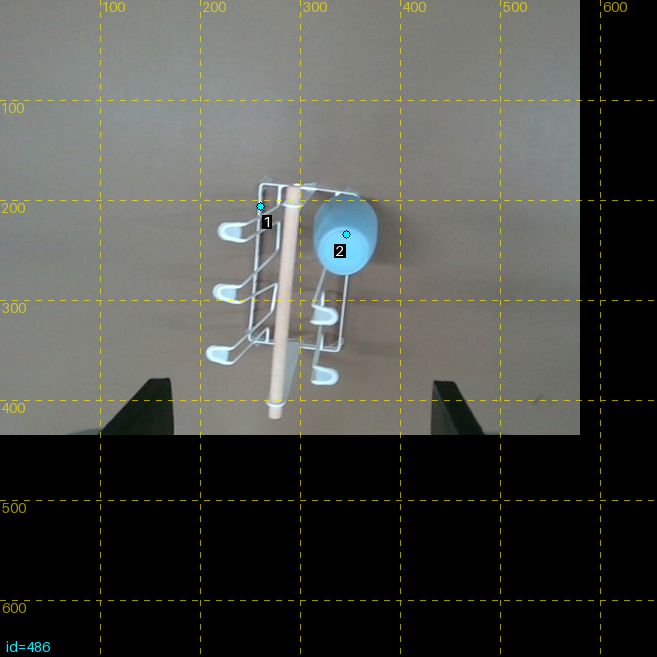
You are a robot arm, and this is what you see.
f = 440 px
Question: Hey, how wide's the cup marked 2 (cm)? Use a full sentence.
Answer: Width-wise, the cup marked 2 comes in at 7 cm.

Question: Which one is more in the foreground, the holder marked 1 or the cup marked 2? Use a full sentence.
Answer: The holder marked 1 and the cup marked 2 differ in depth, and the closer of them is the cup.

